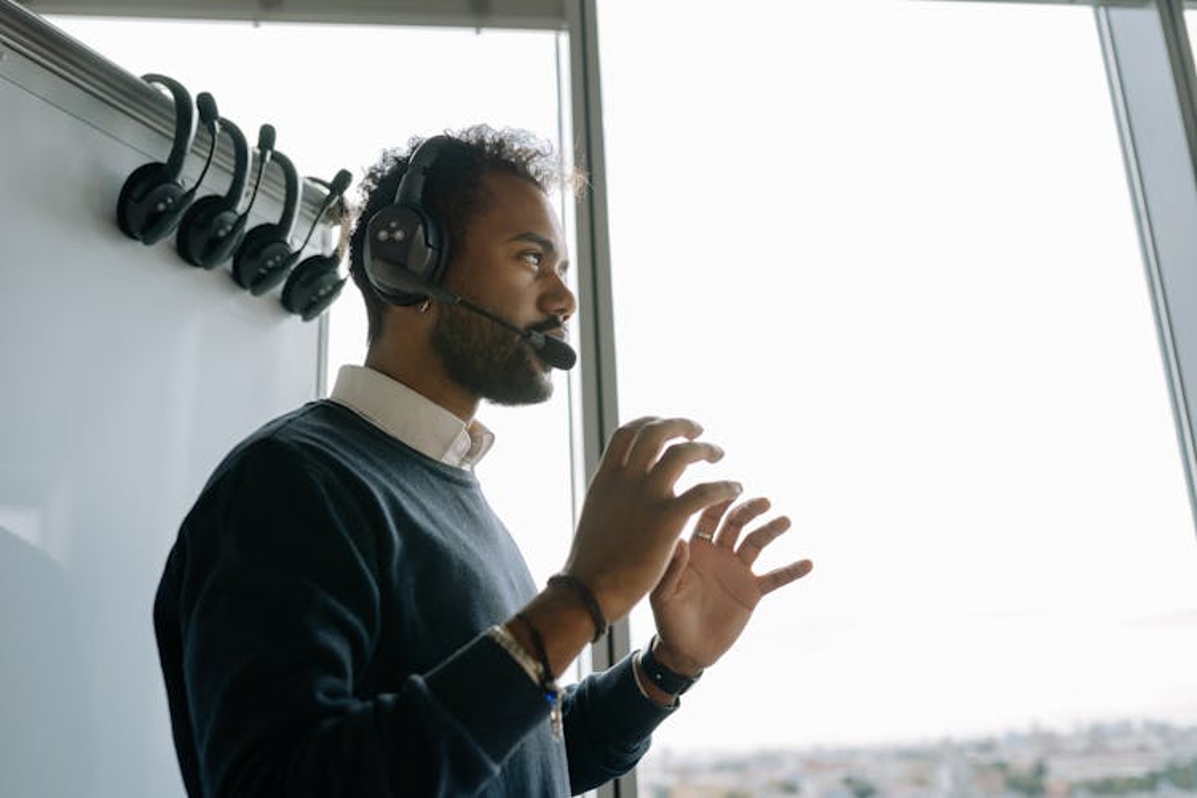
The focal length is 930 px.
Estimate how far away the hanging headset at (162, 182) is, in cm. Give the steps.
Endpoints: (179, 81), (146, 245)
Actual span ≈ 19.4 cm
Span in pixels = √((179 − 146)² + (245 − 81)²) = 167 px
Distance = focal length × actual span / span in pixels = 930 × 19.4 / 167 = 108.0 cm
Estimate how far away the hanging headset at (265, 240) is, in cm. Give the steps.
Endpoints: (293, 162), (246, 291)
Actual span ≈ 18.2 cm
Span in pixels = √((293 − 246)² + (291 − 162)²) = 137 px
Distance = focal length × actual span / span in pixels = 930 × 18.2 / 137 = 123.5 cm
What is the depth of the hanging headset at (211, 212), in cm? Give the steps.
Endpoints: (242, 130), (192, 267)
Actual span ≈ 17.9 cm
Span in pixels = √((242 − 192)² + (267 − 130)²) = 146 px
Distance = focal length × actual span / span in pixels = 930 × 17.9 / 146 = 114.0 cm
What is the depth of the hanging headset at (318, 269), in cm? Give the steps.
Endpoints: (343, 169), (304, 322)
Actual span ≈ 22.5 cm
Span in pixels = √((343 − 304)² + (322 − 169)²) = 158 px
Distance = focal length × actual span / span in pixels = 930 × 22.5 / 158 = 132.4 cm
